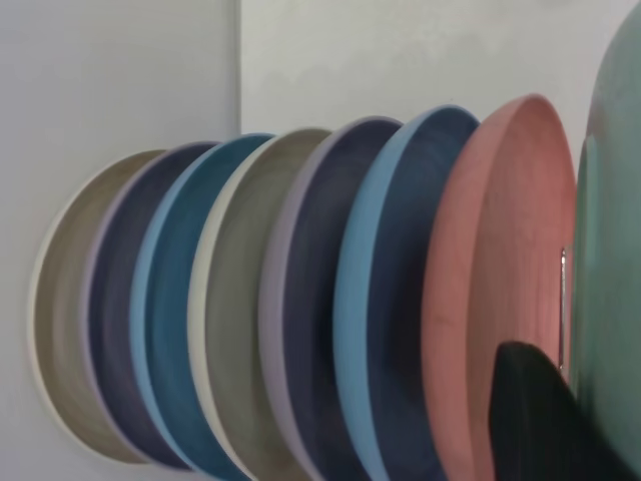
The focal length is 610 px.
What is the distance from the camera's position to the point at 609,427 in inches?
3.78

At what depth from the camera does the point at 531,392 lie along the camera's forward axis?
106mm

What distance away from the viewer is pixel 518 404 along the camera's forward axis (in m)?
0.104

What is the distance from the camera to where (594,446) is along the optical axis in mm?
91

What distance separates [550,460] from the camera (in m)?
0.087

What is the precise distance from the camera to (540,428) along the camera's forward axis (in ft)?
0.312

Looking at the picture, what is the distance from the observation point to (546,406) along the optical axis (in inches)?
3.99
